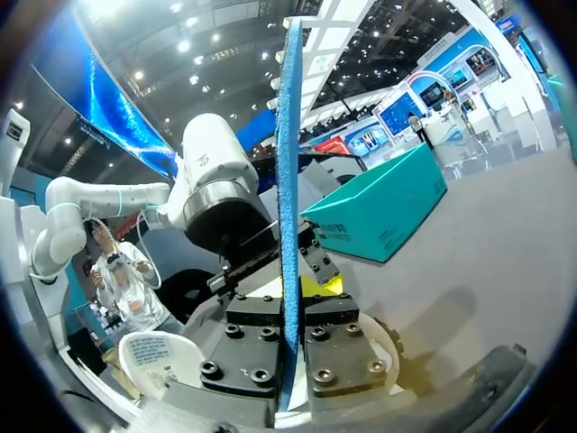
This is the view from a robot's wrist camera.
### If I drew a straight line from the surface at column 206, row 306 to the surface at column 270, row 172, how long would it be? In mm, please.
approx 2199mm

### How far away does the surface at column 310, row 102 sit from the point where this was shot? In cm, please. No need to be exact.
The depth is 694cm.

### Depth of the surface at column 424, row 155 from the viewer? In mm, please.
The depth is 371mm.

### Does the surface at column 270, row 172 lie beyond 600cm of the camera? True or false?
false

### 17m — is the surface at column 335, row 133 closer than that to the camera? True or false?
true

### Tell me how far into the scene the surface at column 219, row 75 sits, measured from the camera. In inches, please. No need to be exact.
174in, roughly.

